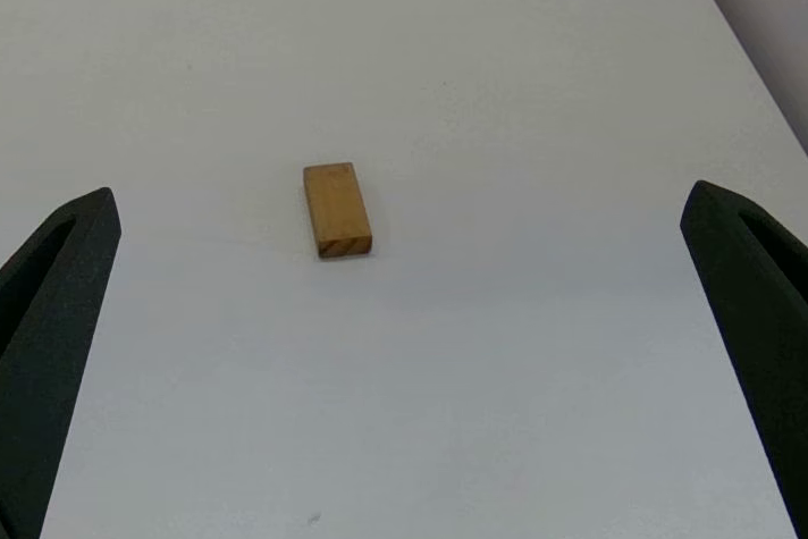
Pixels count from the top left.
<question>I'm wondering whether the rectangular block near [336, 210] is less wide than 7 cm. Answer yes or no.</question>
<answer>Yes</answer>
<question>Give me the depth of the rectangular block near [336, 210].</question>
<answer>40 cm</answer>
